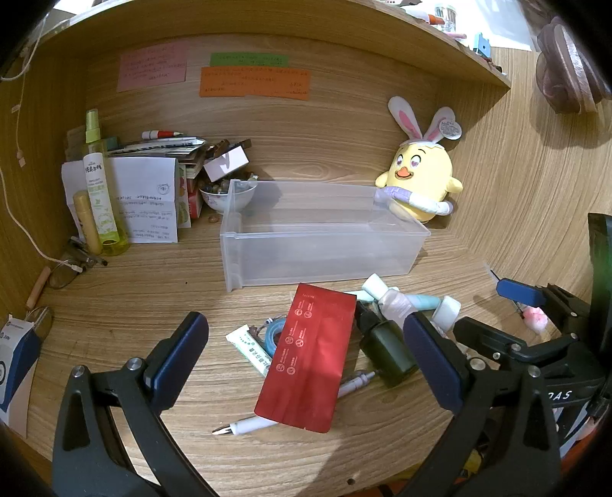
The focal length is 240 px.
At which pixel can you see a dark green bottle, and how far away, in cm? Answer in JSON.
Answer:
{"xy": [386, 352], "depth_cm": 18.0}

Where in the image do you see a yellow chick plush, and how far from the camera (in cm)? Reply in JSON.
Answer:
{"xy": [419, 180], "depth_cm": 40.2}

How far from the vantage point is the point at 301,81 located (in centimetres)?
37.0

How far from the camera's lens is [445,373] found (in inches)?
2.51

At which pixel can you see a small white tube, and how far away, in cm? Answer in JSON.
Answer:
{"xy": [253, 350], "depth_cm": 19.1}

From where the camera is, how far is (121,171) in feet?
0.791

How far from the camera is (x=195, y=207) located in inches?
13.93

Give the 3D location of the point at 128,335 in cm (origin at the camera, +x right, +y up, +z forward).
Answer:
(-18.7, -9.1, 18.3)

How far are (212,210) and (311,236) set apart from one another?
10.02 inches

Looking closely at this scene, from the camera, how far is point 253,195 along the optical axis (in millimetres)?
362

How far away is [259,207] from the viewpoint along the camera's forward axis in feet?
1.237

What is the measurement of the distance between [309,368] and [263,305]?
108 mm

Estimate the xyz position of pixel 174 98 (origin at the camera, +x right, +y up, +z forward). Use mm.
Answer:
(-243, 278, 321)

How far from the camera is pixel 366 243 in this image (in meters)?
0.268

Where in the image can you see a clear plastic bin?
[325,245]

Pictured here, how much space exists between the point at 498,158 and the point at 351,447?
0.501 m

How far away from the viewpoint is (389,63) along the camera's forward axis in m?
0.372

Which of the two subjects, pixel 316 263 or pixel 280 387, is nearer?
pixel 280 387

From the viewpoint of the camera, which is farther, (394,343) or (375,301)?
(375,301)

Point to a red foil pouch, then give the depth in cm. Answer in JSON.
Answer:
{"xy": [306, 359], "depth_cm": 16.5}

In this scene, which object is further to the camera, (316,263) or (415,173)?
(415,173)

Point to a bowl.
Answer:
(222, 198)

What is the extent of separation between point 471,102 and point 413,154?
199 mm
